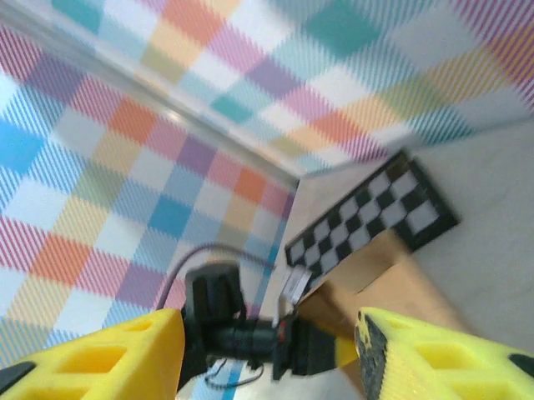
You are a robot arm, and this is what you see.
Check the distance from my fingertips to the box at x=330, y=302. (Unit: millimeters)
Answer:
About 304 millimetres from the box.
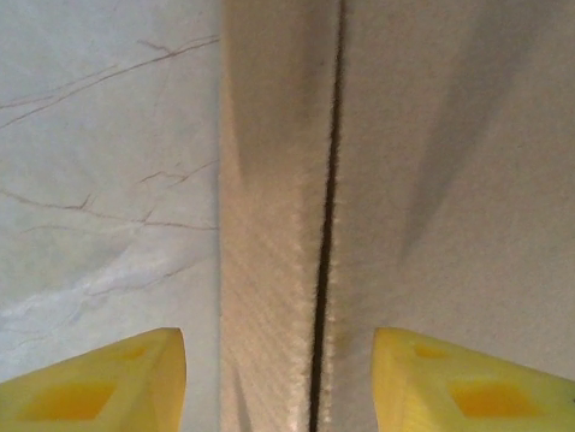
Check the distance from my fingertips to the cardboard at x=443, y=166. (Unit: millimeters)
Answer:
About 52 millimetres from the cardboard at x=443, y=166.
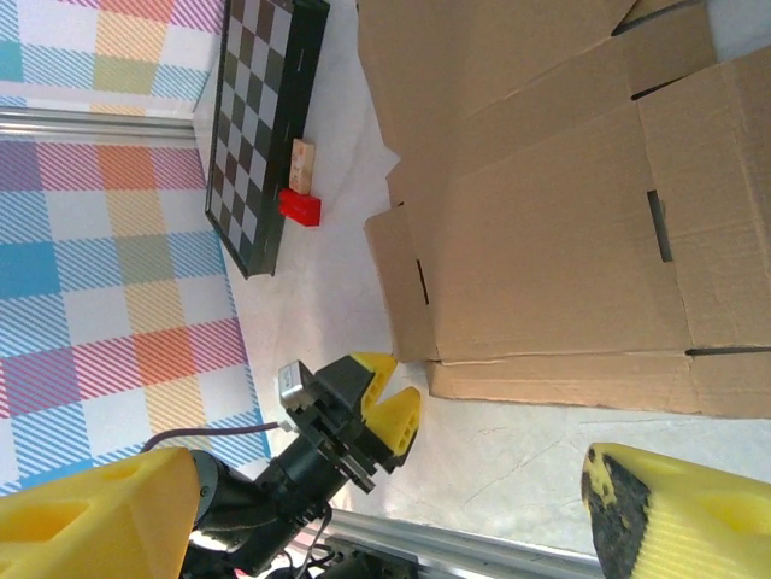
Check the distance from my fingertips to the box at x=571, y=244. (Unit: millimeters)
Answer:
About 258 millimetres from the box at x=571, y=244.
